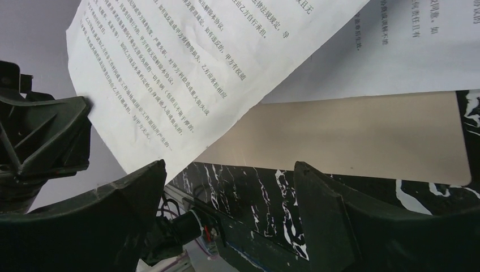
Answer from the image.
Query: State the distance between the gripper fingertips and the sheet located at <179, 62>.
Result: roughly 3.1 inches
